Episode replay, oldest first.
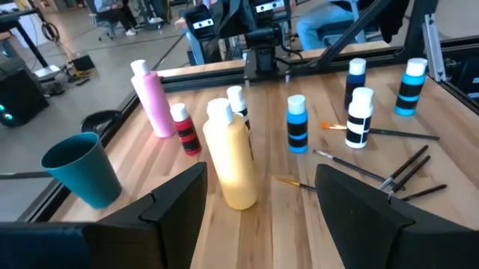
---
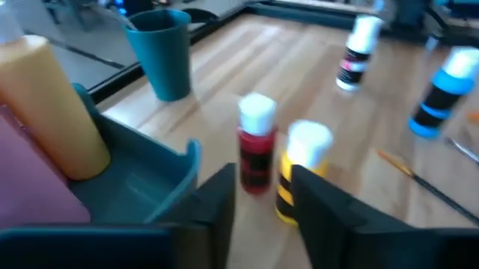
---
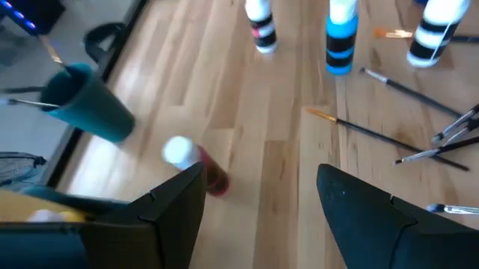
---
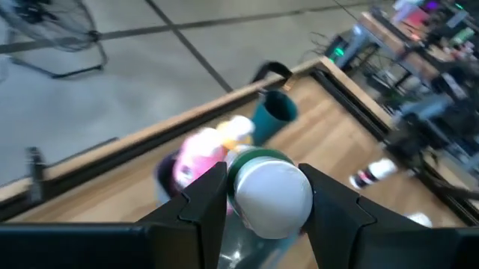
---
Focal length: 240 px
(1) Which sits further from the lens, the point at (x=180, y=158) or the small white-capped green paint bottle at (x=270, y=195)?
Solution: the point at (x=180, y=158)
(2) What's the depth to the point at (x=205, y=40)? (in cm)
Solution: 217 centimetres
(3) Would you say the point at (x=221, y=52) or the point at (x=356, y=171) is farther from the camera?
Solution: the point at (x=221, y=52)
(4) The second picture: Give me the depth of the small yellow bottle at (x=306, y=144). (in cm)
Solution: 15 centimetres
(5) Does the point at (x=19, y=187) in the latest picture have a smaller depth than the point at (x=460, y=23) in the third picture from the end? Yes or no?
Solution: yes
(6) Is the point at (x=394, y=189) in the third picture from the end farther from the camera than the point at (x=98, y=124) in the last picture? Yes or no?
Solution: no
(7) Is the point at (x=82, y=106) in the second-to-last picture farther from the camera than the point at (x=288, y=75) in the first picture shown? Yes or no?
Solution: no
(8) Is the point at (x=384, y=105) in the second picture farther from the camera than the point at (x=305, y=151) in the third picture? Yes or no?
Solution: yes
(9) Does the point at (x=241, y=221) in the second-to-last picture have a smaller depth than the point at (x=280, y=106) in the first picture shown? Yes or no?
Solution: yes
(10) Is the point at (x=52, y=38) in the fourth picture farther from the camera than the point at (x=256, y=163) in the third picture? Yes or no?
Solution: yes
